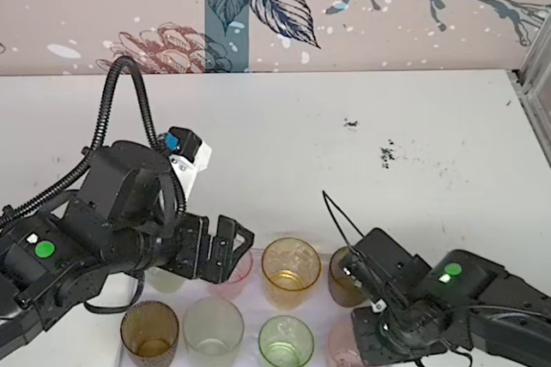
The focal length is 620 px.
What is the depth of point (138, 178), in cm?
53.7
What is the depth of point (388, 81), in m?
1.241
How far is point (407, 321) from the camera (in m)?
0.605
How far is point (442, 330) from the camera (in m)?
0.579
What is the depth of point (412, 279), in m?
0.644
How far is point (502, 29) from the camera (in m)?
1.195
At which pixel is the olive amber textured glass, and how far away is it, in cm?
(150, 333), 85.4 cm
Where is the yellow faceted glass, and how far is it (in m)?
(287, 269), 0.941 m
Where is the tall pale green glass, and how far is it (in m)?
(212, 326), 0.816 m
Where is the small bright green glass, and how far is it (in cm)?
(286, 343), 87.4 cm
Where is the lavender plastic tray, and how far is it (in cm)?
(248, 356), 87.8 cm
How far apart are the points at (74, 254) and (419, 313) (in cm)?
32.4
